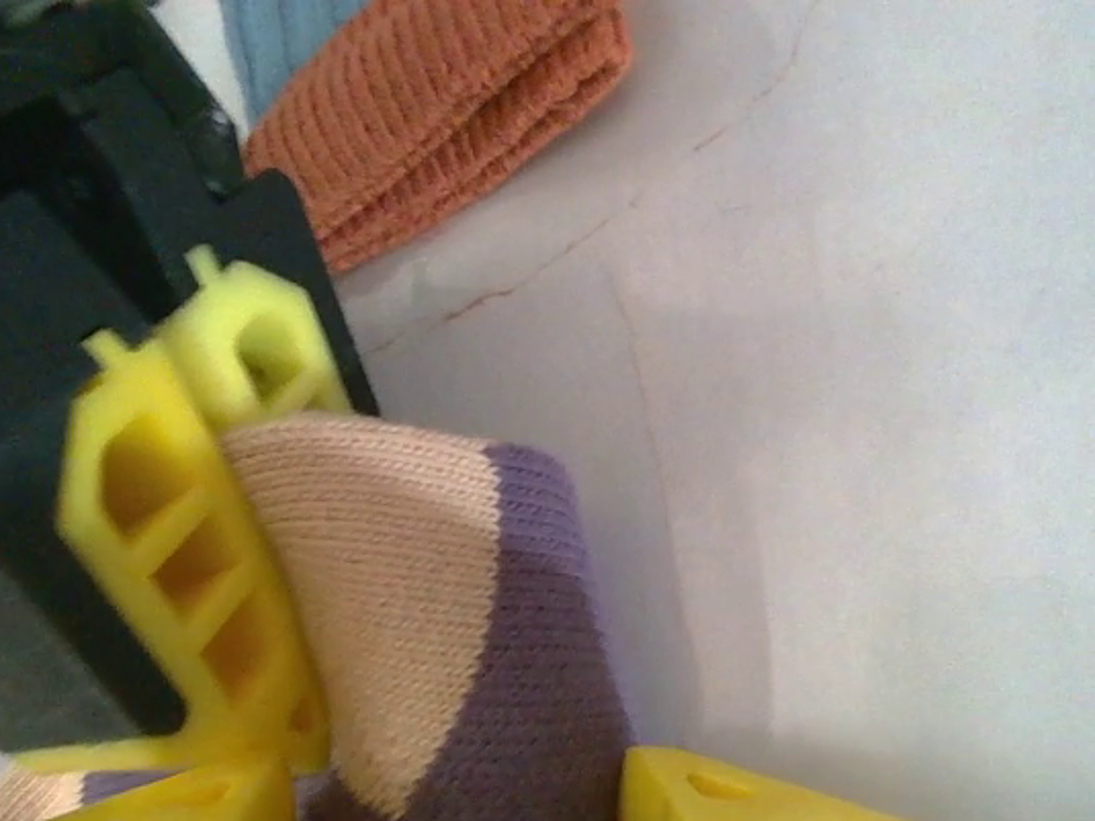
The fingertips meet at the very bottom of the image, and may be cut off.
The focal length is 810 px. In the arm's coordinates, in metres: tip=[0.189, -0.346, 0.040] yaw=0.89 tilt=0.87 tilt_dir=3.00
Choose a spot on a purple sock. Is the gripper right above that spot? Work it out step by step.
Purple sock: pixel (486, 676)
Going straight down, the gripper lands at: (458, 789)
Error right in the picture ≈ 0.008 m
Error up in the picture ≈ 0.013 m
Picture right, in the arm's axes = (cos(yaw), sin(yaw)) = (cos(0.89), sin(0.89)) = (0.629, 0.777)
Picture up, in the arm's axes = (-sin(yaw), cos(yaw)) = (-0.777, 0.629)
Move = error right × picture right + error up × picture up = 0.008 × (0.629, 0.777) + 0.013 × (-0.777, 0.629) = (-0.005, 0.014) m
New position = tip + move = (0.189, -0.346) + (-0.005, 0.014) = (0.184, -0.332) m
Distance to move = √((-0.005)² + 0.014²) = 0.015 m
Lined up (within 0.02 m)? 0.015 < 0.02, so yes
